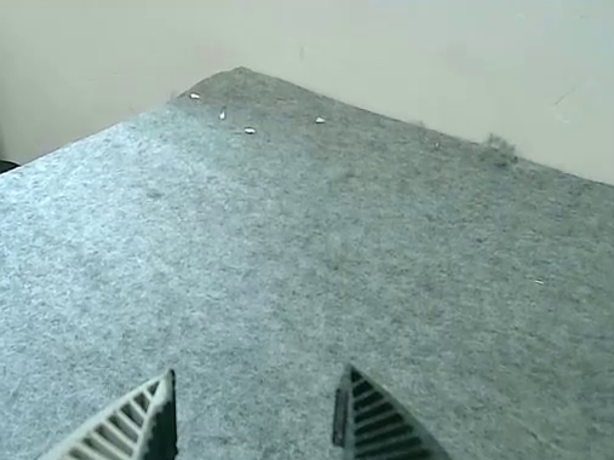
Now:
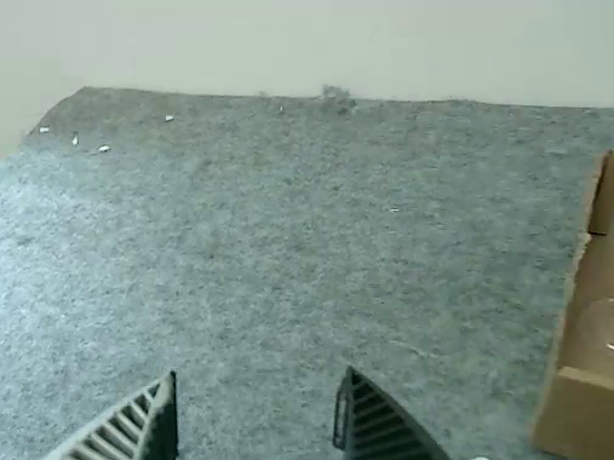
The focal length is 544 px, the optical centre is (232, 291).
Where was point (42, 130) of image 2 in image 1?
[193, 95]
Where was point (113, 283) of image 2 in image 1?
[231, 262]
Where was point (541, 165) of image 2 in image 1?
out of view
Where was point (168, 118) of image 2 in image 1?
[319, 120]
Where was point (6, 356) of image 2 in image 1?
[115, 298]
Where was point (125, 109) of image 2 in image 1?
[278, 99]
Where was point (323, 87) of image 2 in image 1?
[489, 136]
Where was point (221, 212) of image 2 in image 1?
[354, 227]
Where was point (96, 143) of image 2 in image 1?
[242, 123]
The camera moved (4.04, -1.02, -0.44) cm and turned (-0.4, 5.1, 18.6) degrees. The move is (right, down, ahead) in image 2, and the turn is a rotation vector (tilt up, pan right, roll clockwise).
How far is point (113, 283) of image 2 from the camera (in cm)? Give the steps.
In image 1: (231, 262)
Lens distortion: small
Corrected for the turn = (231, 262) rotated by (0.4, -5.1, -18.6) degrees = (173, 268)
Shift in x = 173 - 113 = 60 px
Pixels from centre = 173 - 232 = -59 px
Depth = (focal length * move right - pixels from centre * move ahead) / shift = (544 * 4.04 - (-59) * (-0.44)) / 60 = (2197.76 - 25.96) / 60 = 2171.8 / 60 = 36.2 cm
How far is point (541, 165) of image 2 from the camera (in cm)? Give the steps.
In image 1: out of view, so can't triangulate
Depth ~ 35.7 cm
